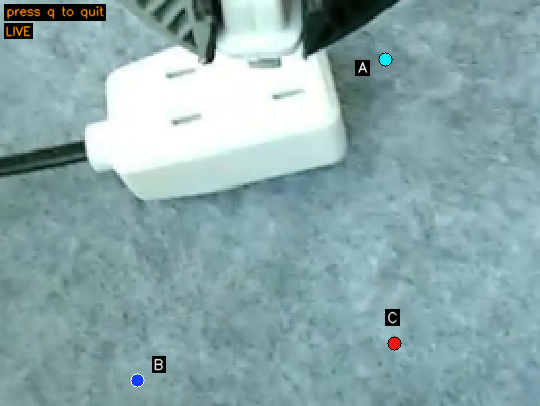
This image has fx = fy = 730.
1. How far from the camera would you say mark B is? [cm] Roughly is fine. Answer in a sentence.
Judging by eye, mark B is 16 cm from the camera.
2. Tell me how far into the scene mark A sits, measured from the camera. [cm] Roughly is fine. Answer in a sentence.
The camera depth at mark A is 17 cm.
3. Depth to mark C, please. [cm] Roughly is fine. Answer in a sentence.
From the viewpoint of this photo, mark C is 15 cm away.
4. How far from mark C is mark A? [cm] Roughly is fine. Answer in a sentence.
A straight line from mark A to mark C would be 6 cm long.
